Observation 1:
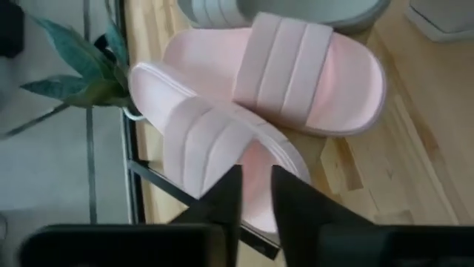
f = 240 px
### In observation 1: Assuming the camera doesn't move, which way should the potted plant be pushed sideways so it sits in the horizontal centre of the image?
right

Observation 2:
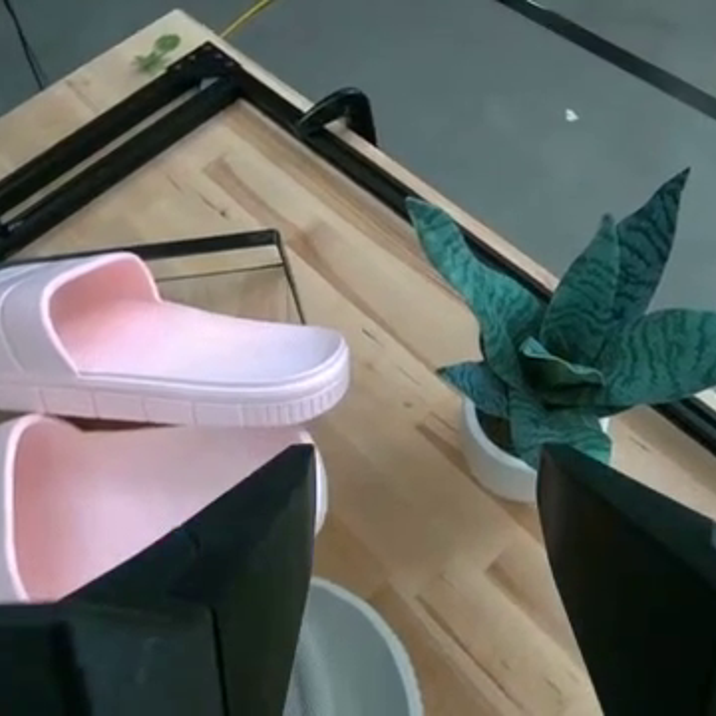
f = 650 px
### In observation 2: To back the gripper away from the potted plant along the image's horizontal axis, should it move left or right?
left

